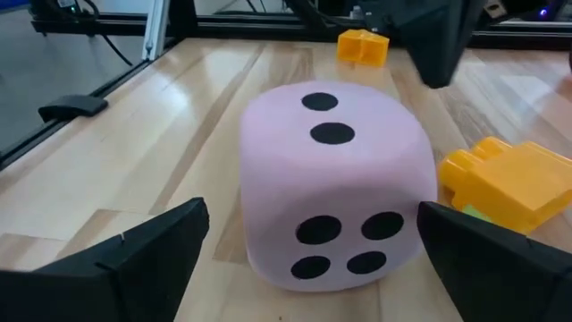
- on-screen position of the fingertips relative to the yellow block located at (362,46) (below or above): below
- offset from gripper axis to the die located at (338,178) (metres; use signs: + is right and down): [0.007, -0.017]
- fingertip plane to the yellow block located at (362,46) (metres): 0.316
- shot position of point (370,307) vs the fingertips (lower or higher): lower
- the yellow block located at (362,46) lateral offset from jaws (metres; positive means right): 0.089
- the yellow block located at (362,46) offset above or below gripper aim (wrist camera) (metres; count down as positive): -0.065
